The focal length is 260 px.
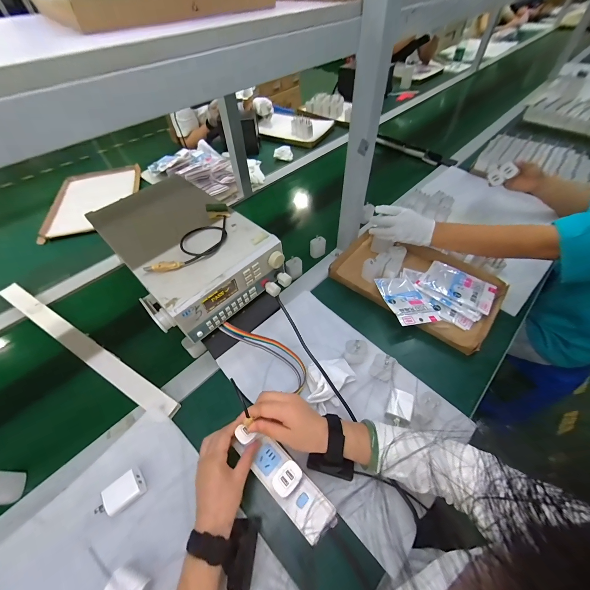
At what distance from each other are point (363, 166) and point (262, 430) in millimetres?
510

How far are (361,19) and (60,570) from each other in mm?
866

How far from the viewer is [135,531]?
37.2 cm

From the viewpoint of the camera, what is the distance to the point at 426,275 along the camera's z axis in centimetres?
61.7

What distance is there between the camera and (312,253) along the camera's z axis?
28.34 inches

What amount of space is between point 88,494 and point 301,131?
1.289 meters

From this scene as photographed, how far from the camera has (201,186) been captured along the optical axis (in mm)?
869

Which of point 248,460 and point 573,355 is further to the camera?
point 573,355

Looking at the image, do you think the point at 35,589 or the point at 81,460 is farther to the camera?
the point at 81,460

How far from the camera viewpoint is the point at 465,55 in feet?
5.670

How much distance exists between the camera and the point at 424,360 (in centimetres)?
58.6

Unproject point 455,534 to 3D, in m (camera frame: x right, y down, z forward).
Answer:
(0.215, 0.320, 0.346)

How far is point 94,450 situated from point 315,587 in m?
0.398

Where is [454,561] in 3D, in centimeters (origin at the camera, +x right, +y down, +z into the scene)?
(20.6, 34.5, 33.5)

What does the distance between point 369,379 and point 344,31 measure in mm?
578

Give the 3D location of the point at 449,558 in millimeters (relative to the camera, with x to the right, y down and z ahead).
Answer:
(201, 344, 338)

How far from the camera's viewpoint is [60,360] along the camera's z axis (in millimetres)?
610

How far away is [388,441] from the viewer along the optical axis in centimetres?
39.6

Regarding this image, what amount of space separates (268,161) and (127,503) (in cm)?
109.2

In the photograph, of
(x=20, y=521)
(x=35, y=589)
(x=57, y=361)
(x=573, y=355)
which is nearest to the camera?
(x=35, y=589)

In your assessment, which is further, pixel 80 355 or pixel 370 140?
pixel 80 355

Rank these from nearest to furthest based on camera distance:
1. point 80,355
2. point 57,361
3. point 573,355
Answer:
point 80,355 → point 57,361 → point 573,355

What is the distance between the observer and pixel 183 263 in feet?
1.372
